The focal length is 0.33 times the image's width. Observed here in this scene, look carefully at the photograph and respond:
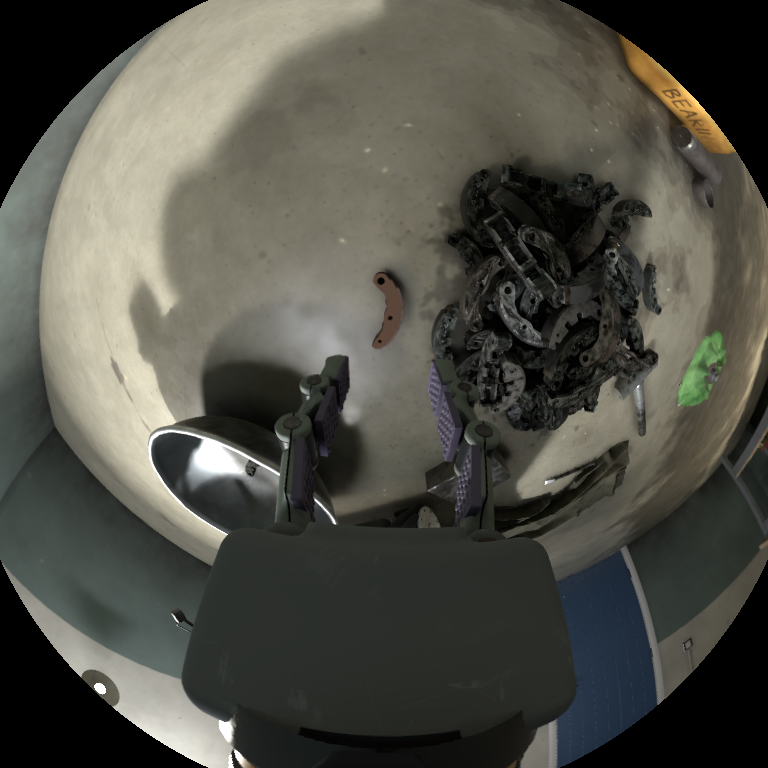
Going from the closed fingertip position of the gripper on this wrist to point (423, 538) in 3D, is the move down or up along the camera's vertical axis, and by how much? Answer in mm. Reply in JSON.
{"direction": "down", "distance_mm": 32}

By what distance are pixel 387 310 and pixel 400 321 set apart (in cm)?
1.8

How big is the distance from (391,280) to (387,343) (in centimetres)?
7.0

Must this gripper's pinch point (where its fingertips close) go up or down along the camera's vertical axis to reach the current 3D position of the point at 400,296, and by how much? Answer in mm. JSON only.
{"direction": "up", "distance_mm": 92}

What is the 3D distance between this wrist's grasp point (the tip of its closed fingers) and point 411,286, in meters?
0.162

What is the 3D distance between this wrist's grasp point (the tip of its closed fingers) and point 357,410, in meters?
0.217

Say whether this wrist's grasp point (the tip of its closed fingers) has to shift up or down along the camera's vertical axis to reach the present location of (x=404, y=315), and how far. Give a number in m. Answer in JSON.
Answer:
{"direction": "up", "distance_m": 0.079}

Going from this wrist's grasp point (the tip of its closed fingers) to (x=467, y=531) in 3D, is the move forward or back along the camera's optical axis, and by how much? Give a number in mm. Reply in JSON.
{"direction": "back", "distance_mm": 74}

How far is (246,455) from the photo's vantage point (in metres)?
0.242

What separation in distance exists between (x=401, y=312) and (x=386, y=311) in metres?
0.016

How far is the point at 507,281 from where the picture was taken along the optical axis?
0.664 feet

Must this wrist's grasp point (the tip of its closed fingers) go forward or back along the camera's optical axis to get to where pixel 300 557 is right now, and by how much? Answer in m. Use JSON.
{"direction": "back", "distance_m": 0.100}

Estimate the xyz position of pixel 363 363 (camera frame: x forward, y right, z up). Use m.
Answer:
(0.311, -0.025, 0.025)

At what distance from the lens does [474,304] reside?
23.3 centimetres

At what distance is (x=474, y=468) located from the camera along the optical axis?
0.079 m

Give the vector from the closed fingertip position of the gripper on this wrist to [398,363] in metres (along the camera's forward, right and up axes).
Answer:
(0.170, 0.015, 0.028)

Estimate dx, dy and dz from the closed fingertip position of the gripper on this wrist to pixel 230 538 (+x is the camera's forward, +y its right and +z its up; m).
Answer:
(-0.099, -0.036, -0.031)

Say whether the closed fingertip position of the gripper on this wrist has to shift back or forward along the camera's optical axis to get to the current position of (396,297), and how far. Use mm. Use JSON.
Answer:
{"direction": "forward", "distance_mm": 111}

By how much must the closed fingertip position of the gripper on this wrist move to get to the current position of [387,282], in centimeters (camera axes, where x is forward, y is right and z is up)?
(10.3, 0.1, 10.5)

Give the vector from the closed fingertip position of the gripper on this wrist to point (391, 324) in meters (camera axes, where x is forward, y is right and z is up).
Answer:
(0.127, 0.005, 0.066)
